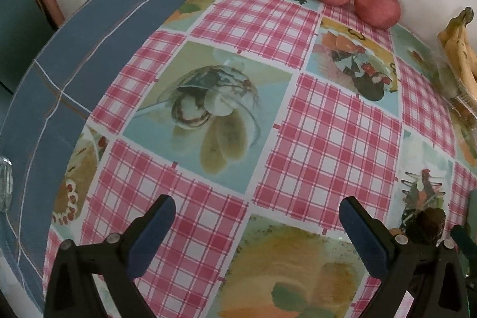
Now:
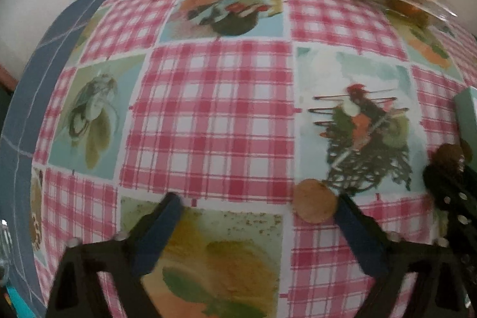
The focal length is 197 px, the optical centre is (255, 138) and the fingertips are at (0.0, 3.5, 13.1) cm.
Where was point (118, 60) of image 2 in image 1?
[256, 62]
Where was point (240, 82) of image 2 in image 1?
[370, 145]
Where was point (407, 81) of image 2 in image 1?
[450, 173]
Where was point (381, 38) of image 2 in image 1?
[446, 136]
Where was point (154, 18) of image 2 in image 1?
[296, 37]
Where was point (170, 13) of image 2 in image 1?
[314, 42]
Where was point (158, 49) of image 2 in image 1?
[305, 77]
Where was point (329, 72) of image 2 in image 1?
[416, 156]
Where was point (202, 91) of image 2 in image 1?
[345, 141]
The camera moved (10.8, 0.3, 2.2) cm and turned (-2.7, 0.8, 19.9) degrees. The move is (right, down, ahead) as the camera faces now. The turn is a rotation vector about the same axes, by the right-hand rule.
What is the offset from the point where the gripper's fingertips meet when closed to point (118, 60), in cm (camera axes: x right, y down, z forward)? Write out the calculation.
Match in image 1: (256, 62)
Lens distortion: too large to triangulate
Estimated depth: about 14.9 cm
Right of the camera: about -13.5 cm
Down from the camera: about -7.7 cm
Offset = (right, down, depth) - fingertips = (-13.5, -7.7, 14.9) - (0.0, 3.5, 13.1) = (-13.5, -11.2, 1.8) cm
Between the fingers? no
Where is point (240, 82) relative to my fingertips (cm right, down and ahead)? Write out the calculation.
Match in image 1: (370, 145)
Lens distortion: too large to triangulate
Estimated depth: about 13.7 cm
Right of the camera = (x - centre x) * depth / focal length = (240 - 255) * 13.7 / 197 = -1.0 cm
Down from the camera = (y - centre y) * depth / focal length = (82 - 138) * 13.7 / 197 = -3.9 cm
Offset = (right, down, depth) - fingertips = (-1.0, -3.9, 13.7) - (0.0, 3.5, 13.1) = (-1.0, -7.4, 0.6) cm
Between the fingers? no
